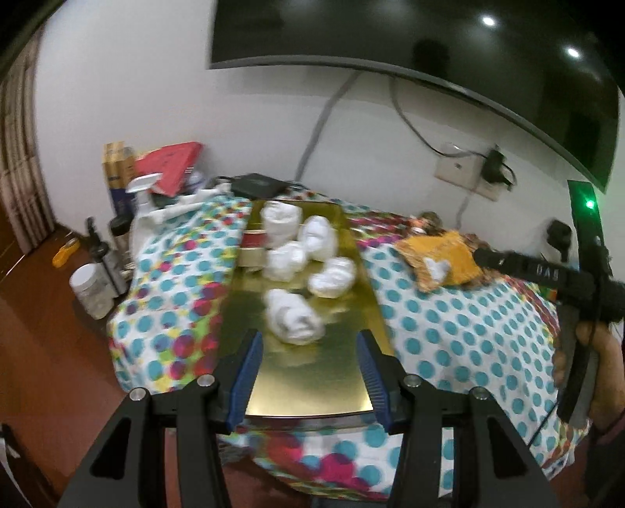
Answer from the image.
[INFO] the surface at (194, 118) / the gold tray @ (313, 395) distance (centimeters): 68.5
[INFO] depth difference (the surface at (194, 118) farther than the gold tray @ (313, 395)) (centimeters): 29.4
[INFO] the surface at (470, 112) or the surface at (121, 290) in front: surface at (470, 112)
[INFO] the surface at (337, 195) → the surface at (290, 150) length (centimeters): 15.7
[INFO] the surface at (288, 135) depth from viewpoint (centimeters): 49.0
[INFO] more distant: the surface at (439, 146) or the surface at (337, 195): surface at (337, 195)
[INFO] depth at the surface at (290, 150) (centimeters): 51.1
[INFO] Euclidean the surface at (439, 146)–the surface at (288, 135) (centimeters): 33.8
